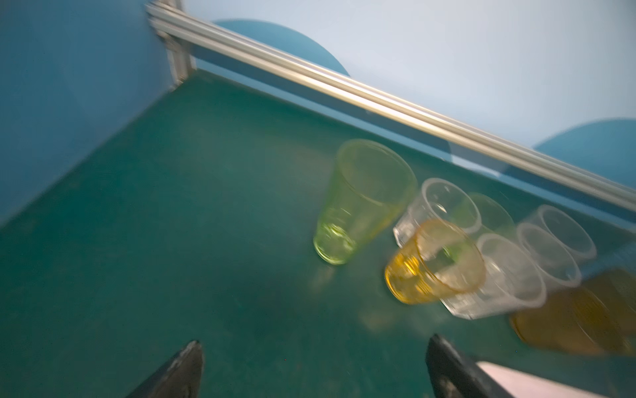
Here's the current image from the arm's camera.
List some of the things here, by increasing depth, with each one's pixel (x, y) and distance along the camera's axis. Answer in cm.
clear plastic cup: [485, 294], 24.9 cm
clear plastic cup: [558, 270], 29.4 cm
clear plastic cup: [560, 225], 33.8 cm

